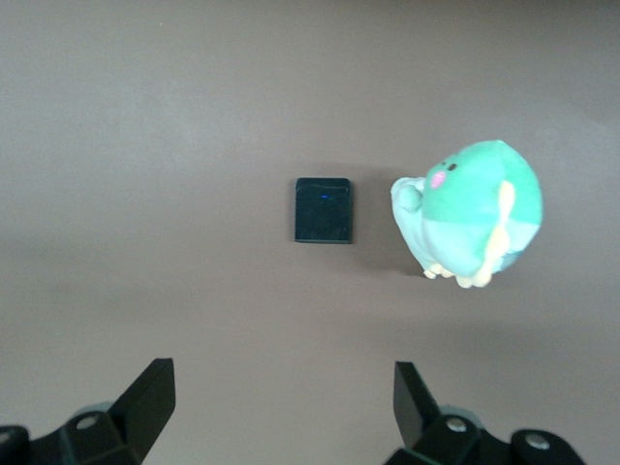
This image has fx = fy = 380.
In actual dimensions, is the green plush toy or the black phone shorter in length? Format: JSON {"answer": "black phone"}
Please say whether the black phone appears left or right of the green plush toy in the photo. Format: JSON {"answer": "left"}
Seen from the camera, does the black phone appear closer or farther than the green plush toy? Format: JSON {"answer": "farther"}
